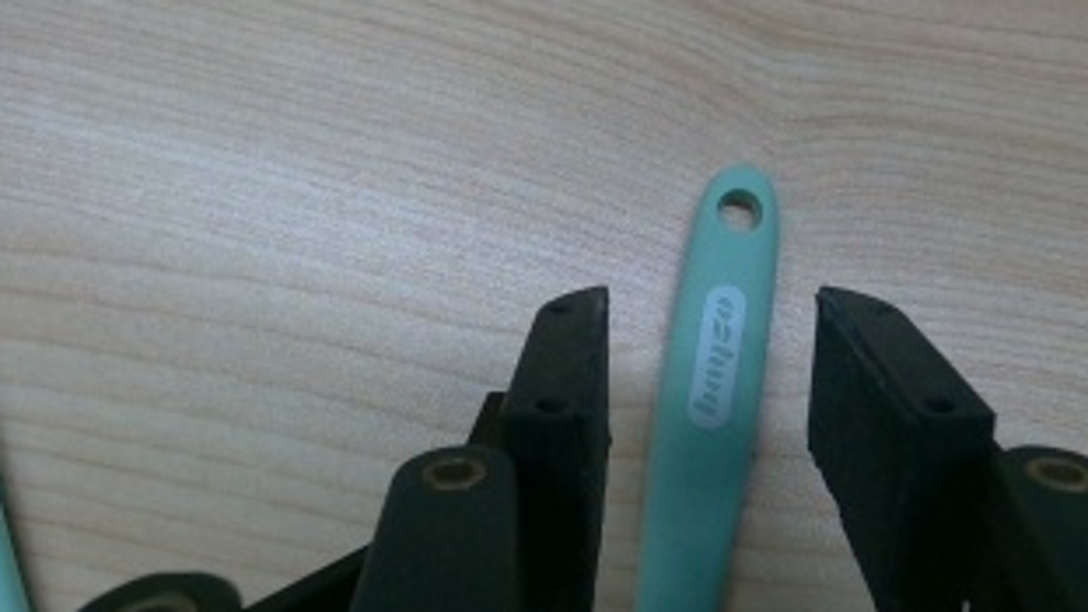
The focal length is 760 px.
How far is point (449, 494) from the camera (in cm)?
6.6
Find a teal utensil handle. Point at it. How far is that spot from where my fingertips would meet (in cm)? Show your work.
Where the fingertips would meet: at (709, 344), depth ≈ 11.2 cm
Teal utensil handle: at (704, 431), depth ≈ 13.0 cm
Ahead = object depth - fingertip depth = 13.0 - 11.2 = 1.8 cm
Right of the fingertips ≈ 0.1 cm
Down from the fingertips ≈ 1.6 cm
Total distance = sqrt(ahead^2 + right^2 + down^2) = sqrt(1.8^2 + 0.1^2 + 1.6^2) = 2.4 cm
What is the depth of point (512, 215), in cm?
14.0
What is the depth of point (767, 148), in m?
0.143
